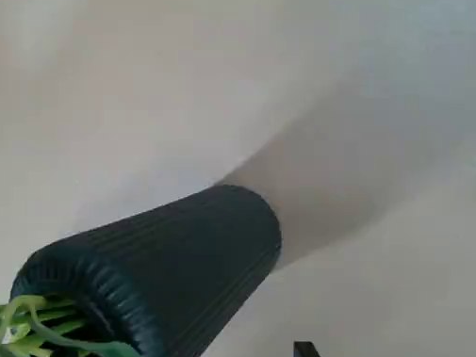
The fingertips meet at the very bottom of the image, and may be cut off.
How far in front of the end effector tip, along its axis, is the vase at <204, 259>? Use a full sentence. Looking down the gripper's axis, the fingertips are behind the vase at <204, 259> by 4.3 centimeters.
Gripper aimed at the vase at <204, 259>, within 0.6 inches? No.
